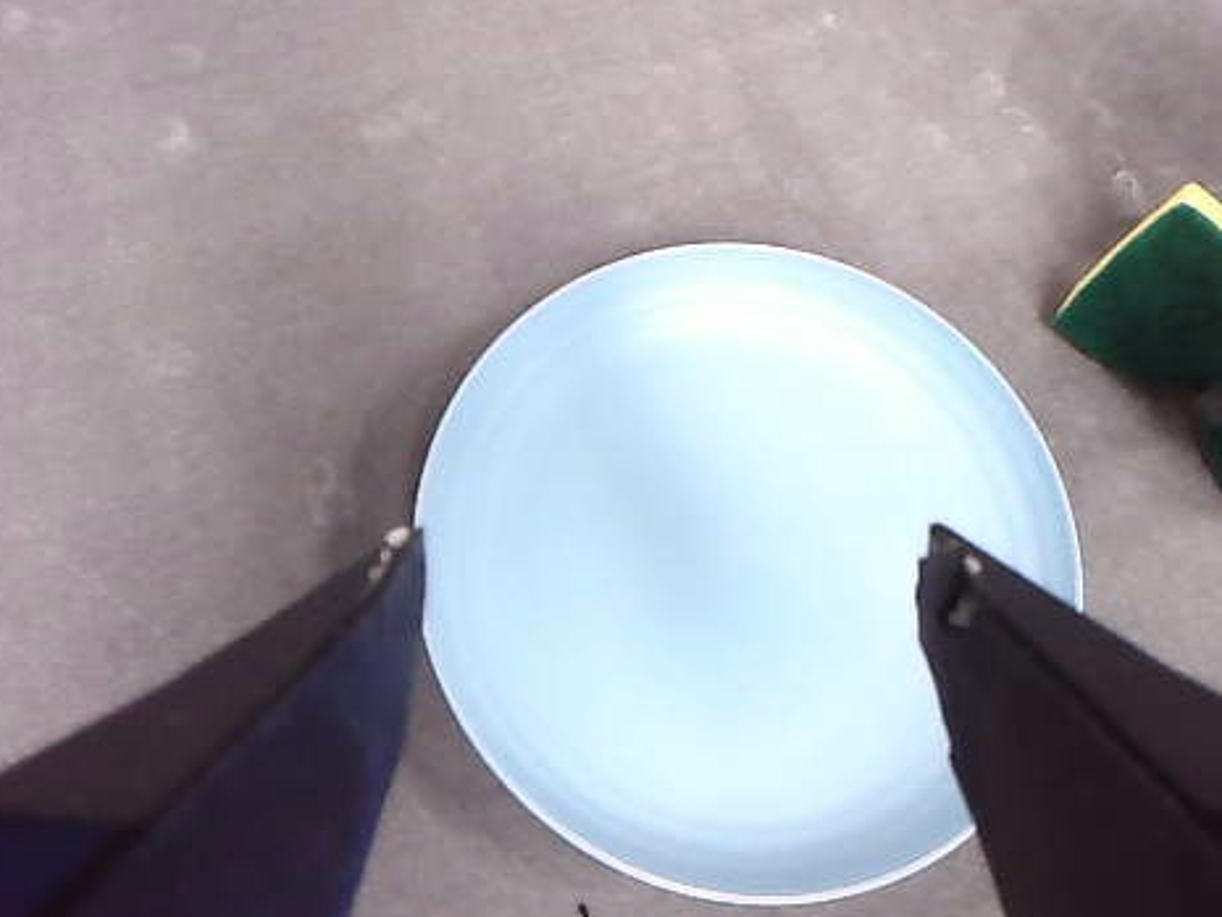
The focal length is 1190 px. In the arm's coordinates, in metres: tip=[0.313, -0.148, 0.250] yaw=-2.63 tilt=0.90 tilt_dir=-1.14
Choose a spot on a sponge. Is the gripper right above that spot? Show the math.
Sponge: pixel (1183, 300)
Where the gripper would land: (597, 849)
Offset right in the image ≈ 0.184 m
Offset up in the image ≈ 0.160 m
Image right, in the arm's axes = (cos(yaw), sin(yaw)) = (cos(-2.63), sin(-2.63)) = (-0.872, -0.490)
Image up, in the arm's axes = (-sin(yaw), cos(yaw)) = (0.490, -0.872)
Move = offset right × image right + offset up × image up = 0.184 × (-0.872, -0.490) + 0.160 × (0.490, -0.872) = (-0.082, -0.230) m
New position = tip + move = (0.313, -0.148) + (-0.082, -0.230) = (0.231, -0.378) m
Length of the move = √((-0.082)² + (-0.230)²) = 0.244 m
Lined up (within 0.02 m)? 0.244 ≥ 0.02, so no
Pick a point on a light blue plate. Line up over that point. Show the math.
Light blue plate: pixel (692, 471)
Where the gripper would land: (597, 849)
Offset right in the image ≈ 0.028 m
Offset up in the image ≈ 0.115 m
Image right, in the arm's axes = (cos(yaw), sin(yaw)) = (cos(-2.63), sin(-2.63)) = (-0.872, -0.490)
Image up, in the arm's axes = (-sin(yaw), cos(yaw)) = (0.490, -0.872)
Move = offset right × image right + offset up × image up = 0.028 × (-0.872, -0.490) + 0.115 × (0.490, -0.872) = (0.032, -0.114) m
New position = tip + move = (0.313, -0.148) + (0.032, -0.114) = (0.345, -0.262) m
Length of the move = √(0.032² + (-0.114)²) = 0.118 m
Already lined up (within 0.02 m)? 0.118 ≥ 0.02, so no
